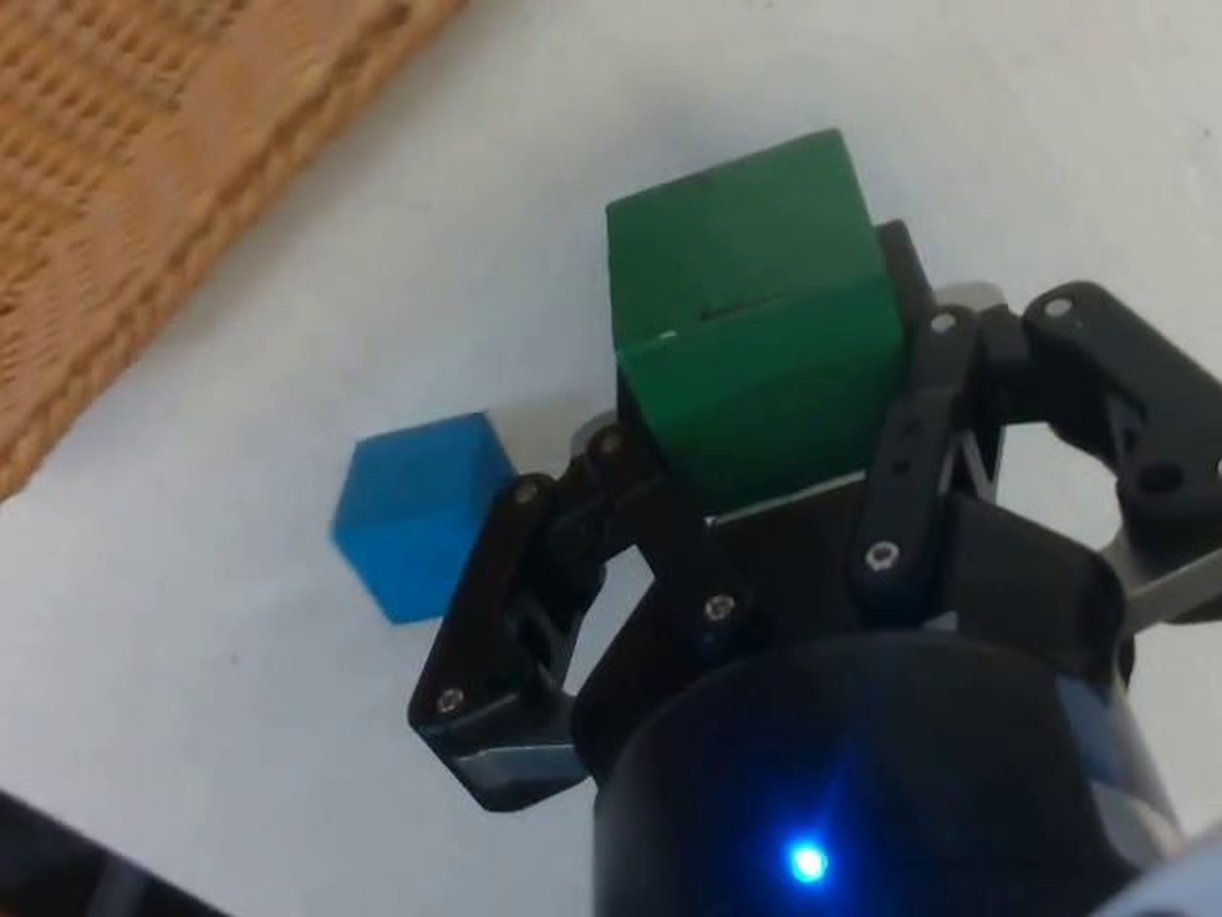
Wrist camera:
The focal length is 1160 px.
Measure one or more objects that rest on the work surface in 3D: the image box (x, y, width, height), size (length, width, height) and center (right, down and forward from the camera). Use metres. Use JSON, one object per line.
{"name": "blue cube", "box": [332, 415, 184, 208], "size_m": [0.051, 0.045, 0.050], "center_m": [-0.059, 0.018, 0.405]}

